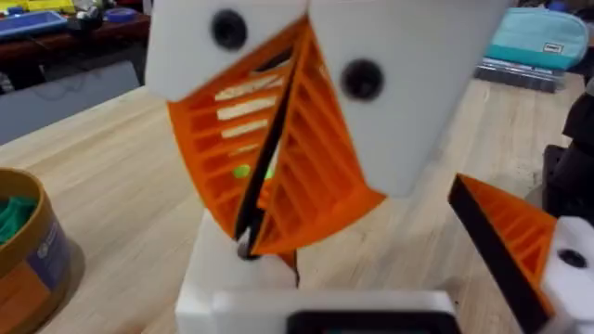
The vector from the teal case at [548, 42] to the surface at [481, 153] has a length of 359 millimetres.
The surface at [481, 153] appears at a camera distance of 508 millimetres.
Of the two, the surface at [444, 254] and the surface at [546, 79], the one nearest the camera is the surface at [444, 254].
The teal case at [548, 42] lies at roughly 670 millimetres from the camera.
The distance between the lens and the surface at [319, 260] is 349 millimetres.
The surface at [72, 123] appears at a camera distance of 553 millimetres.
